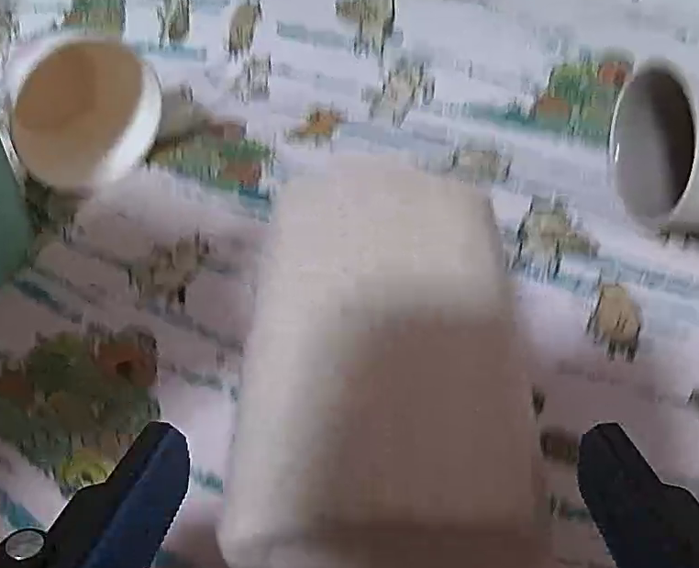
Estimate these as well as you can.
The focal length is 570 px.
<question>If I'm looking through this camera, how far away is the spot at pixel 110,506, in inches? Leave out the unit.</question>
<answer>3.2</answer>
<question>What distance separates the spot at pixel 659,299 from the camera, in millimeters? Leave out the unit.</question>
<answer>214</answer>
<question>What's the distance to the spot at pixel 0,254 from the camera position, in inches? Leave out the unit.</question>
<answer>8.3</answer>
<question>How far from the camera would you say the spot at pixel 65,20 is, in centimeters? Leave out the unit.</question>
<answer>40.7</answer>
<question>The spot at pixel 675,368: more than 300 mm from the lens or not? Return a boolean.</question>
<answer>false</answer>
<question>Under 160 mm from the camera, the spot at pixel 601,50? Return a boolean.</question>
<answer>false</answer>
